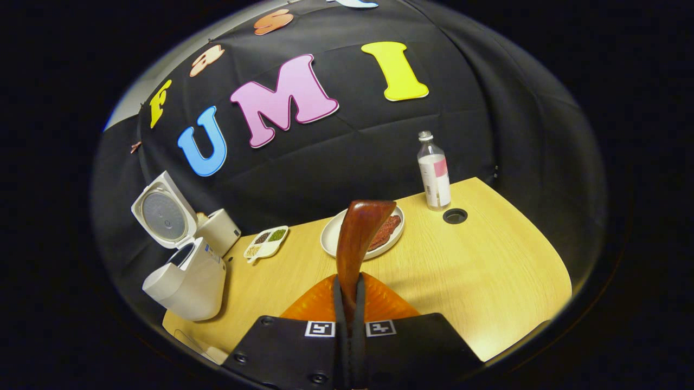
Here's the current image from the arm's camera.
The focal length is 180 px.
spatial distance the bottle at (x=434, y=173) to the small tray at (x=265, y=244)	51.4 cm
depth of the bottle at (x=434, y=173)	30.8 cm
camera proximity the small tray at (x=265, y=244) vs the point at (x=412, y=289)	the point at (x=412, y=289)
